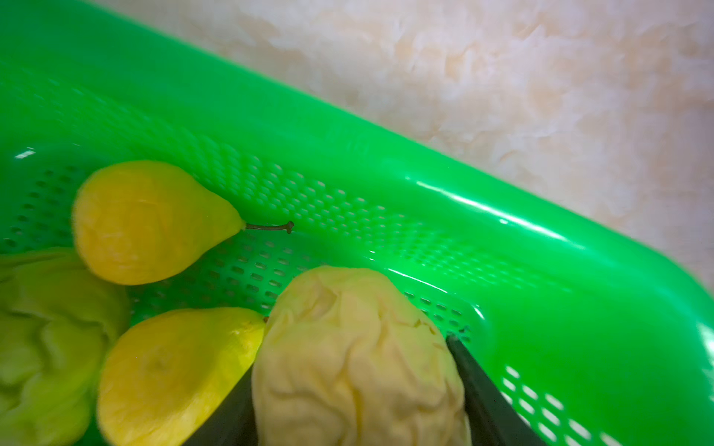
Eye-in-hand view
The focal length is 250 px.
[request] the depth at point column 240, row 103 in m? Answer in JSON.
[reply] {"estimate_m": 0.066}
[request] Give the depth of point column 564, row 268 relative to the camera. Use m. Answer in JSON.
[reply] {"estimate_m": 0.083}
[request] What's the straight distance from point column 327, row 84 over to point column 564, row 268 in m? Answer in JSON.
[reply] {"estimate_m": 0.157}
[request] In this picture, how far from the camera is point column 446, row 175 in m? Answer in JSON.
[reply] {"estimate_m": 0.071}
